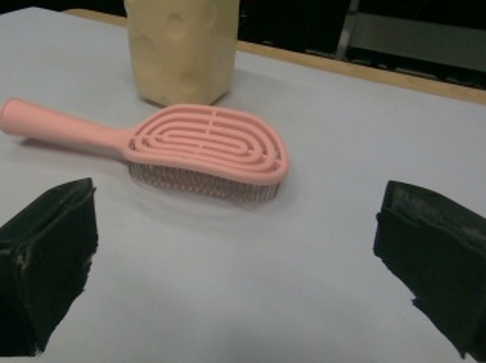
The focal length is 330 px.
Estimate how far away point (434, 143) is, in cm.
29.0
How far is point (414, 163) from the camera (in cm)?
26.9
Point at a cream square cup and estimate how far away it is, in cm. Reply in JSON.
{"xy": [181, 46], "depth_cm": 27.2}
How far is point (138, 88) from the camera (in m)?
0.33
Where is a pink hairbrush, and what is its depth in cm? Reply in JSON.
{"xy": [184, 144], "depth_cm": 23.1}
